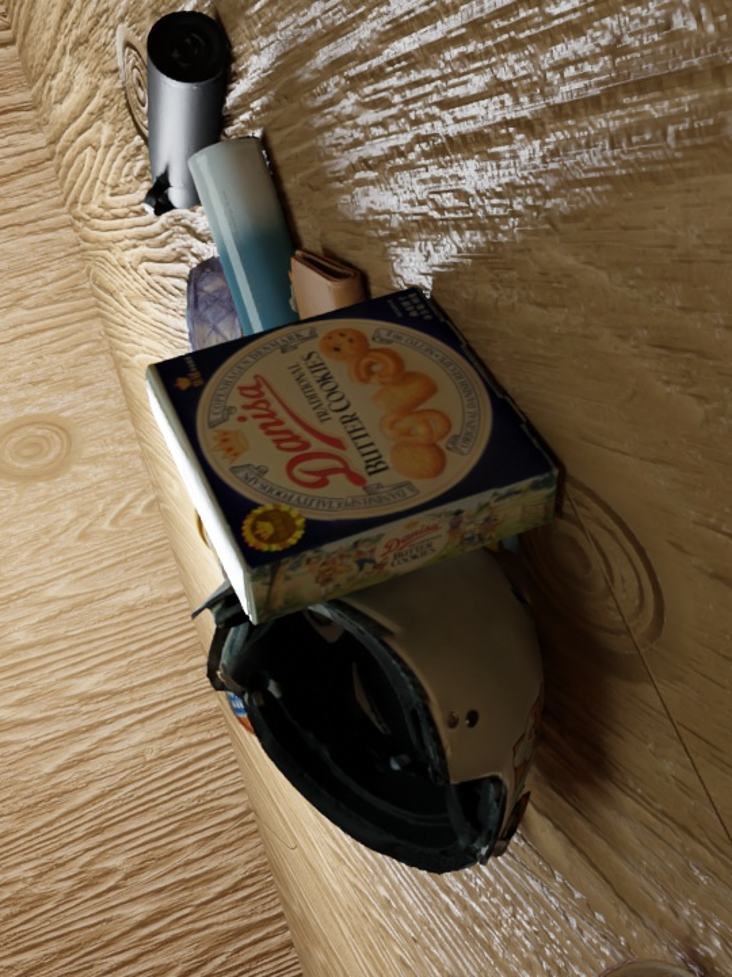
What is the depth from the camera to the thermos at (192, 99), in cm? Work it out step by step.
Edge pixels: (190, 10), (186, 208)
Real span parallel to the image plane ≈ 18.1 cm
Apparent span = √((190 − 186)² + (208 − 10)²) = 198 px
Focal length ≈ 1240 px
Distance = focal length × real span ÷ apparent span = 1240 × 18.1 ÷ 198 = 113.4 cm
